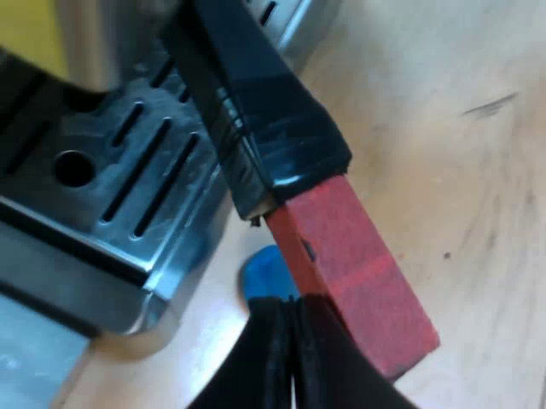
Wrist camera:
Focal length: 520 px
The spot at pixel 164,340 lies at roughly 0.267 m from the camera.
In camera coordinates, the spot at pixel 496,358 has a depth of 0.347 m.
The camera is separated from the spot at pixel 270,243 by 0.328 m.
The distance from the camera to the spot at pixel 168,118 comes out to 0.275 m.
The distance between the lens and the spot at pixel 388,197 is 0.368 m.
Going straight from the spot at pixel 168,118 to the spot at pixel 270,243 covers 0.102 m.
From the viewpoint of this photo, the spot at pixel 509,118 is 0.430 m away.
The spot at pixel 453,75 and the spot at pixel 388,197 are 0.138 m apart.
